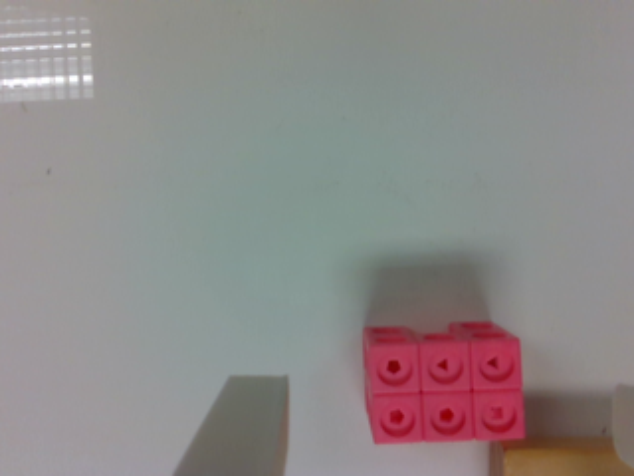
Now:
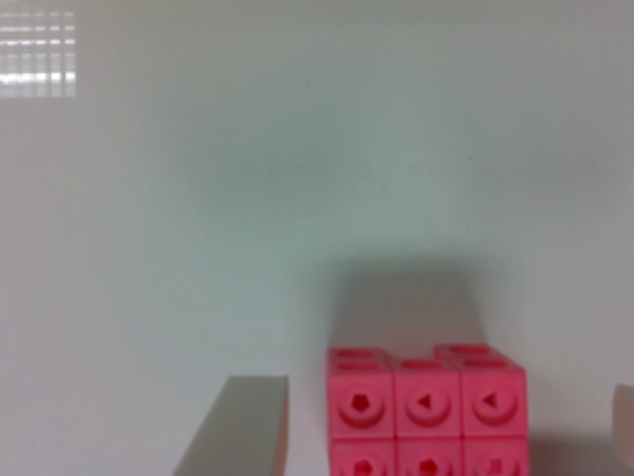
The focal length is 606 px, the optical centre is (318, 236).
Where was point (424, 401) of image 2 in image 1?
[442, 364]
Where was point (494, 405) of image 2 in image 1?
[496, 366]
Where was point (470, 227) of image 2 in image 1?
[476, 228]
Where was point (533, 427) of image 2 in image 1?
[529, 384]
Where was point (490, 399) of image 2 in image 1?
[493, 362]
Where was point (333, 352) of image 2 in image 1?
[369, 329]
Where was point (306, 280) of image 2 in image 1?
[345, 274]
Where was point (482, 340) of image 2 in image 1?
[487, 318]
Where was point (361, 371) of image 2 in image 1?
[393, 343]
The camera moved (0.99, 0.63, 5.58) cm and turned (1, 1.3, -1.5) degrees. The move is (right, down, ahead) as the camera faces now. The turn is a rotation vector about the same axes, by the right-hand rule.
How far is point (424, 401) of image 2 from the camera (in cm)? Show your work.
Same point in image 1: (442, 364)
Lens distortion: small
Without the rotation = (442, 364) rotated by (-1, -1.3, 1.5) degrees = (425, 378)
Disparity in y = 378 - 401 = -23 px
Pixels from centre = 378 - 236 = 142 px
Depth = (focal length · move down - pixels from centre · move ahead) / disparity = (606 · 0.63 - 142 · 5.58) / (-23) = (381.78 - 792.36) / (-23) = -410.58 / (-23) = 17.9 cm
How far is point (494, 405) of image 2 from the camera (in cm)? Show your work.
Same point in image 1: (496, 366)
Lens distortion: small
Without the rotation = (496, 366) rotated by (-1, -1.3, 1.5) degrees = (478, 381)
Disparity in y = 381 - 405 = -24 px
Pixels from centre = 381 - 236 = 145 px
Depth = (focal length · move down - pixels from centre · move ahead) / disparity = (606 · 0.63 - 145 · 5.58) / (-24) = (381.78 - 809.1) / (-24) = -427.32 / (-24) = 17.8 cm
